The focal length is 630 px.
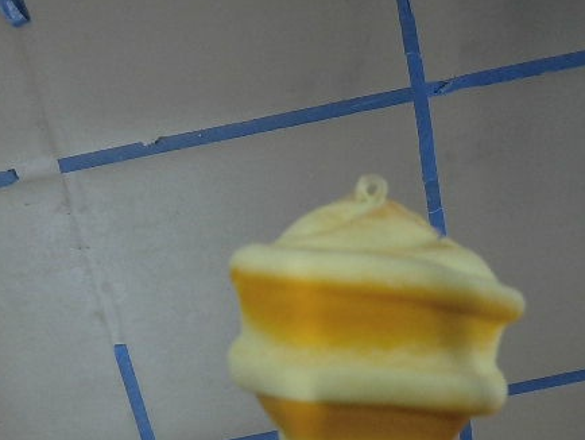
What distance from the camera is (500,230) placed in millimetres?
449

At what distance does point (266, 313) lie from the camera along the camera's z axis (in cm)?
11.8

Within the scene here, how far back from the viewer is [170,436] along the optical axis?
489 millimetres

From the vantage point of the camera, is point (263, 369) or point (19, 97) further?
point (19, 97)

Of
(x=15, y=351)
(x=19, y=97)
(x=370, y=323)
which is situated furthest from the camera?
(x=15, y=351)

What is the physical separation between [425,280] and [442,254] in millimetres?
17

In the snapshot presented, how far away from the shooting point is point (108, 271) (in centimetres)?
45.3

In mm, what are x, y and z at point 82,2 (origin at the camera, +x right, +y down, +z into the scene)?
(-134, -139, 405)

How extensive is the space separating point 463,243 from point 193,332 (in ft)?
0.684

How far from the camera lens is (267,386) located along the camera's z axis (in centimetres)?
11.6

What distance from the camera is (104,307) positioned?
0.460 metres

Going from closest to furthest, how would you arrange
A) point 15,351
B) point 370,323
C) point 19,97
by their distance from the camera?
1. point 370,323
2. point 19,97
3. point 15,351

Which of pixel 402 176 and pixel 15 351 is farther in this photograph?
pixel 15 351

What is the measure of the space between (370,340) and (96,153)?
357 mm

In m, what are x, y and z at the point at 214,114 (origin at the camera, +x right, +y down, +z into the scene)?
(-0.052, -0.071, 0.425)

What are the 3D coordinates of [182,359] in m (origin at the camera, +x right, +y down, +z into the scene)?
(-0.082, 0.105, 0.472)

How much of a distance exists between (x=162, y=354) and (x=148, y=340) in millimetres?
14

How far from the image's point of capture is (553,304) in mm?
465

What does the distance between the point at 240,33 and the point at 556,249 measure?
272 mm

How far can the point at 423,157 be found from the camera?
0.435 meters

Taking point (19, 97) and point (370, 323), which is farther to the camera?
point (19, 97)

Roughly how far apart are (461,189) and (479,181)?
0.013m

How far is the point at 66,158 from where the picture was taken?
43.1 cm
